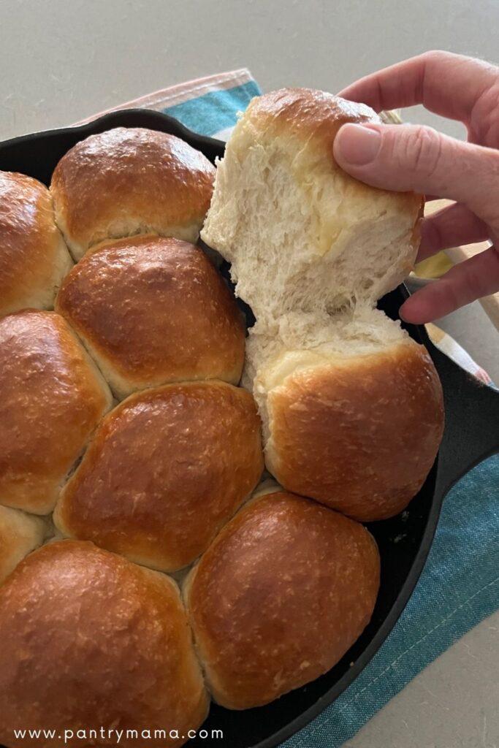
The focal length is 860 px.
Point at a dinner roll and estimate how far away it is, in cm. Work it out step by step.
Location: (305, 210)
Edge pixels: (253, 99), (349, 302)
Apparent size = sqrt((349 - 253)^2 + (302 - 99)^2) = 225 px
Real size: about 7.2 cm
Depth = focal length * real size / apparent size = 860 * 7.2 / 225 = 27.5 cm
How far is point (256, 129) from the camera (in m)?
0.273
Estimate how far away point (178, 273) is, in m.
0.287
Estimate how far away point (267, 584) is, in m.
0.266
